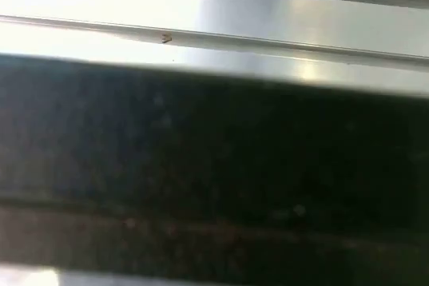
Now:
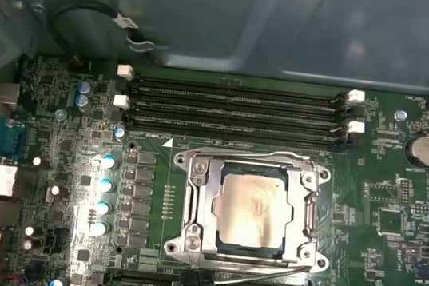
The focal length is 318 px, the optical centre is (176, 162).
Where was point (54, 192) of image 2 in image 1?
out of view
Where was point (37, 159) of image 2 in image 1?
out of view
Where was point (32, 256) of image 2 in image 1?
out of view
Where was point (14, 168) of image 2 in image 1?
out of view
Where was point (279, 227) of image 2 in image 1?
out of view
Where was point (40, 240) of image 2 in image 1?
out of view
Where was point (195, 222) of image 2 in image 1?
out of view
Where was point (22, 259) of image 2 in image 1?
out of view
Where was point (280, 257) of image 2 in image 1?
out of view
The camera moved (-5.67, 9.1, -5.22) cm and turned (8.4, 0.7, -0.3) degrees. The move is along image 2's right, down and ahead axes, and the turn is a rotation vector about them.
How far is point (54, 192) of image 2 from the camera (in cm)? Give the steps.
Match in image 1: out of view, so can't triangulate
Estimated depth: about 18.8 cm
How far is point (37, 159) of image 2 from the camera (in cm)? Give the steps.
Match in image 1: out of view, so can't triangulate
Estimated depth: about 19.1 cm
